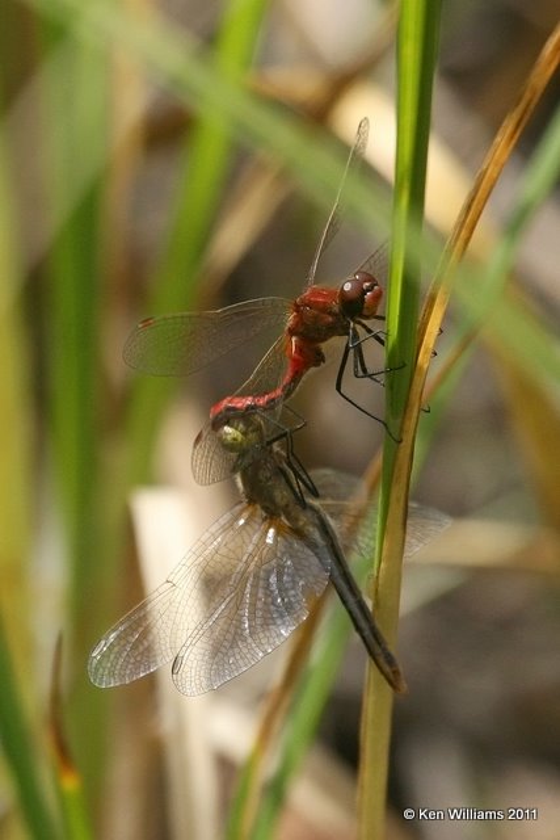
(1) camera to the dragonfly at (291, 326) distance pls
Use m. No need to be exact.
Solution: 0.17 m
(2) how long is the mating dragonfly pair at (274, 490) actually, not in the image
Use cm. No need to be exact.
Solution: 6 cm
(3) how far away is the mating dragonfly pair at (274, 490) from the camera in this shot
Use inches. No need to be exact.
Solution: 6 in
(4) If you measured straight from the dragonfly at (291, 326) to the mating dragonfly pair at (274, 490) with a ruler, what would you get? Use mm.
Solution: 19 mm
